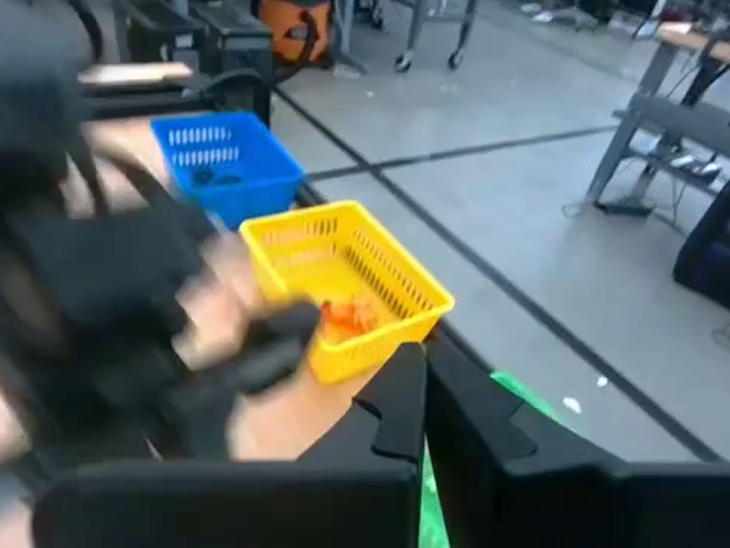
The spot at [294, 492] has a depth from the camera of 3.5 centimetres.
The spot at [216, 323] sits 40.0 centimetres from the camera.
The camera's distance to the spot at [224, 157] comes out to 57.8 centimetres.
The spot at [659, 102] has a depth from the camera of 236.6 centimetres.
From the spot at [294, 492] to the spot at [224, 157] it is 58.6 centimetres.
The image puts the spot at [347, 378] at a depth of 37.5 centimetres.
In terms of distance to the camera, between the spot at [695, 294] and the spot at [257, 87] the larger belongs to the spot at [695, 294].
